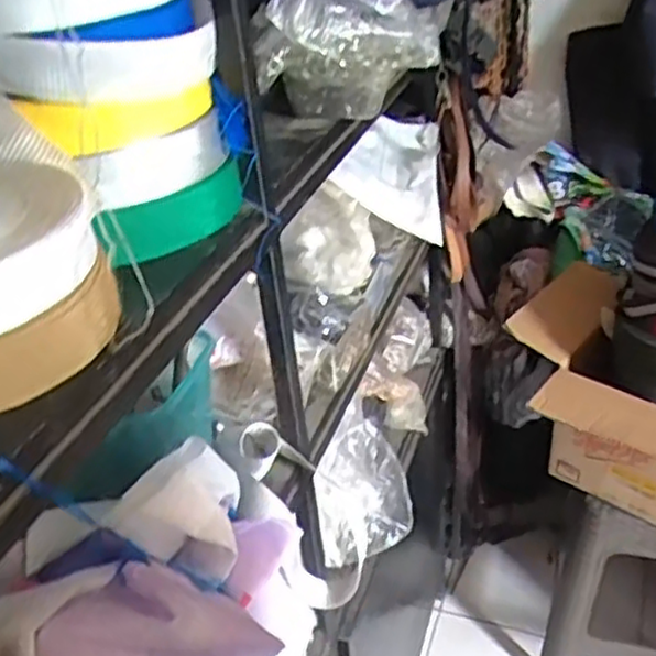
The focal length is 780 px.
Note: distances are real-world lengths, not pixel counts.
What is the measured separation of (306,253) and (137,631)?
454 mm

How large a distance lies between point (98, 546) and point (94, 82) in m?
0.315

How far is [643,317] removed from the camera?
3.531ft

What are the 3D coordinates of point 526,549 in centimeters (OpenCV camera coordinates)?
(43.0, 48.0, 170.1)

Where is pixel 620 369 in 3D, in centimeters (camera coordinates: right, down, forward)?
(41.5, 5.9, 111.6)

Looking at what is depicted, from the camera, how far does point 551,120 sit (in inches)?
46.26

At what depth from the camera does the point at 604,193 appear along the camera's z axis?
1.505m

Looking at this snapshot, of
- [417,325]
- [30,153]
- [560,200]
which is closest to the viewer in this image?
[30,153]

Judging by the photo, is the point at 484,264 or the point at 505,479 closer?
the point at 484,264

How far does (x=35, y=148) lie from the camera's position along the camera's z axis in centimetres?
48.4

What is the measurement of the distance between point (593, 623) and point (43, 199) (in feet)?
4.148

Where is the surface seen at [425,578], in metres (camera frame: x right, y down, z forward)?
(0.207, 0.531, 1.667)

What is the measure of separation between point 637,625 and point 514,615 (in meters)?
0.346

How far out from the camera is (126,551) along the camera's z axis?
1.800 feet

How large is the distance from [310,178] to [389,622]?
1.068 m

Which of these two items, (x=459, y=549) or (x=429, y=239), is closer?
(x=429, y=239)

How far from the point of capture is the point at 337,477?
0.928 m

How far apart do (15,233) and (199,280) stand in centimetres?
14.9

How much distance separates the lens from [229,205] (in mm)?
584

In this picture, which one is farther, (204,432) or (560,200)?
(560,200)

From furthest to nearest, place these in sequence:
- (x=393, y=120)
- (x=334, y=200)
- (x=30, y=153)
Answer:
1. (x=393, y=120)
2. (x=334, y=200)
3. (x=30, y=153)

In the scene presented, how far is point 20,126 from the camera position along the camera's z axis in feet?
1.581

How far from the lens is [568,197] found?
61.61 inches
